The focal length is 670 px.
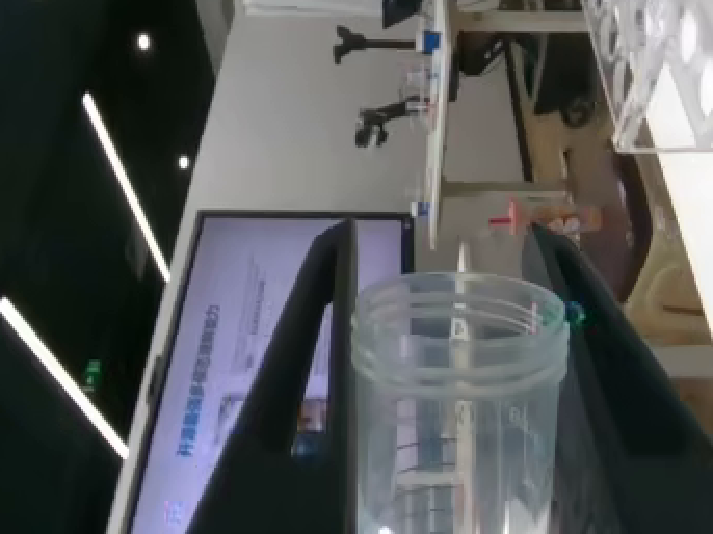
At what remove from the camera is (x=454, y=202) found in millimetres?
4043

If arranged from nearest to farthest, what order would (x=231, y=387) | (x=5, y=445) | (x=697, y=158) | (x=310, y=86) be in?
1. (x=697, y=158)
2. (x=231, y=387)
3. (x=5, y=445)
4. (x=310, y=86)

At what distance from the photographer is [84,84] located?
4.563m

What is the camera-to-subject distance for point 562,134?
340.4 cm

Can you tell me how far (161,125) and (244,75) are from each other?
110.8 cm

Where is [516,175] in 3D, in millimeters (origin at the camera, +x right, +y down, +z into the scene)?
(1000, -568, 4150)

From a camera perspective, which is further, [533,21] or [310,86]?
[310,86]

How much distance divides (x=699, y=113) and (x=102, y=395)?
486.2 centimetres

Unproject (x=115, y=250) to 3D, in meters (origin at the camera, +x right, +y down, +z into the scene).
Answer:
(-1.699, -0.116, 4.822)

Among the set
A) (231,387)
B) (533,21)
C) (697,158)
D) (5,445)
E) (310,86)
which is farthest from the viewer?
(310,86)

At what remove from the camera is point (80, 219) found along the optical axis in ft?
14.815

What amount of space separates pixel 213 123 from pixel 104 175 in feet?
3.251

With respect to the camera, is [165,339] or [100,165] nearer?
[165,339]

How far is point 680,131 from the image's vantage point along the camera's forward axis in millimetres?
402

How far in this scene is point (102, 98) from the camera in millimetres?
4730

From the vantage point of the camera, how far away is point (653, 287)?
1233mm

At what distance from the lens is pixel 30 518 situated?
159.35 inches

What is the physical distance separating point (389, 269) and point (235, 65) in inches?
83.05

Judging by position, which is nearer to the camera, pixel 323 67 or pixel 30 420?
pixel 30 420

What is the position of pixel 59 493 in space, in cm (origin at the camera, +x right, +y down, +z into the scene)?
(-186.5, 142.7, 427.1)

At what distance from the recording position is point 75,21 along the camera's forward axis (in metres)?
4.511

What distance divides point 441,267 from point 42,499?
2.806 m

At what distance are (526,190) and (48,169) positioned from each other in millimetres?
2950
